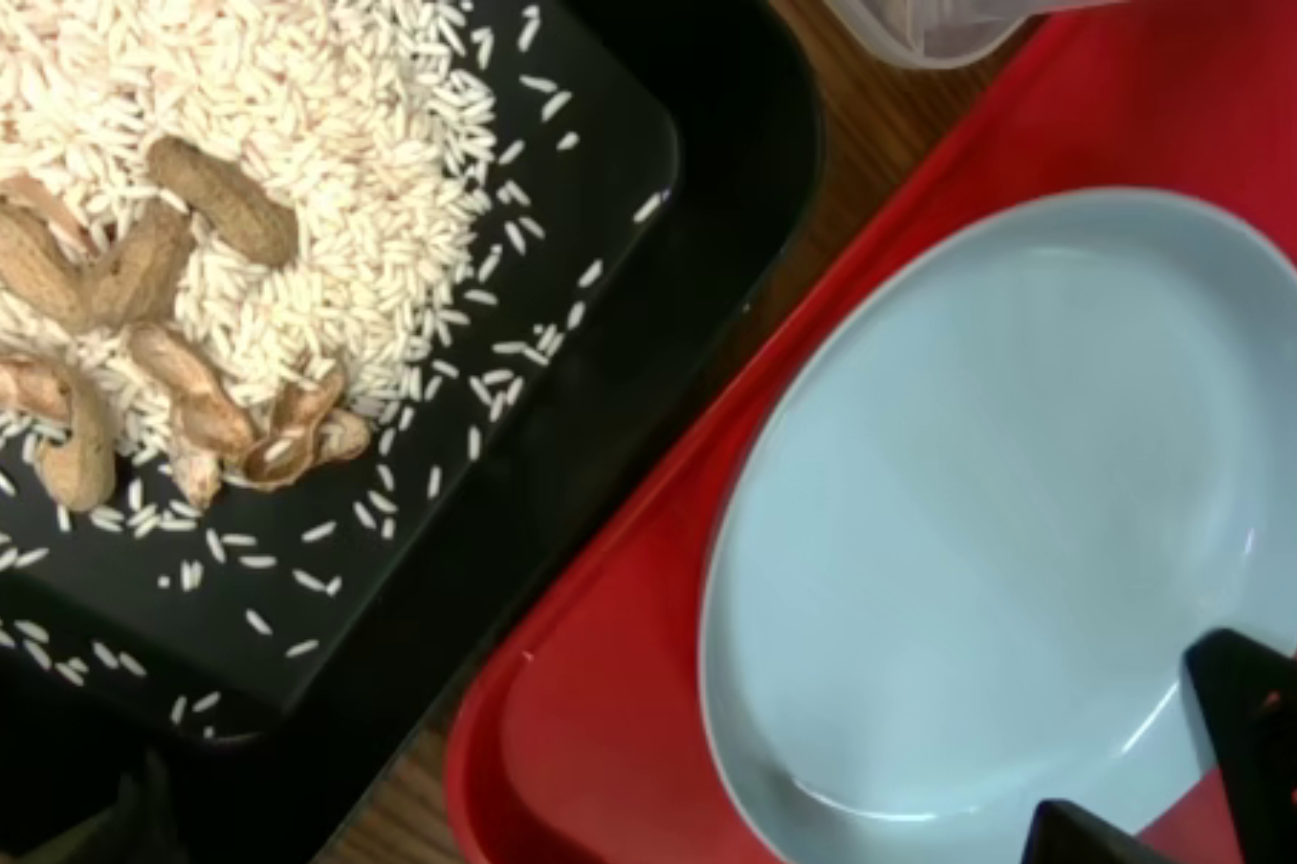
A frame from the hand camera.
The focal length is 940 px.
Could you tell me the width of the plate seen at column 1040, row 498 in centimeters? Leave out the unit. 18.8
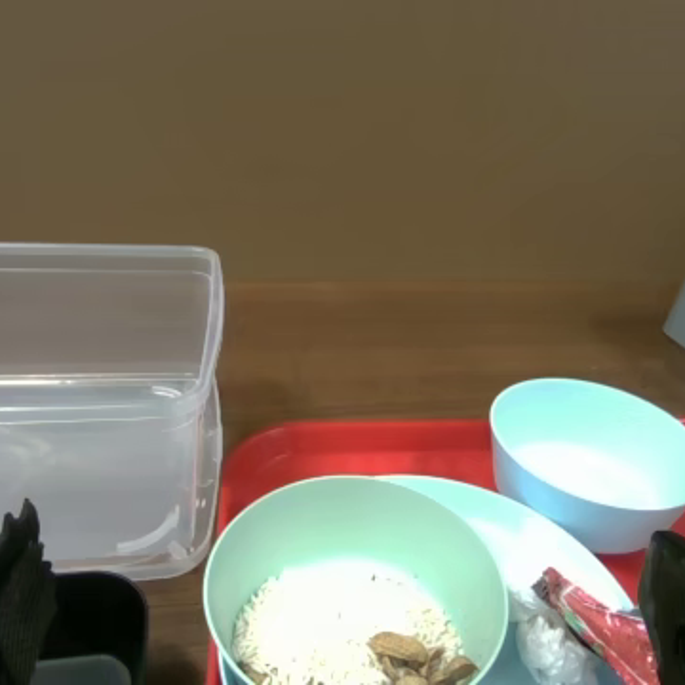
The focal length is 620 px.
Could you tell me the width of the bowl seen at column 600, row 459 in centimeters? Leave out the unit. 11.6
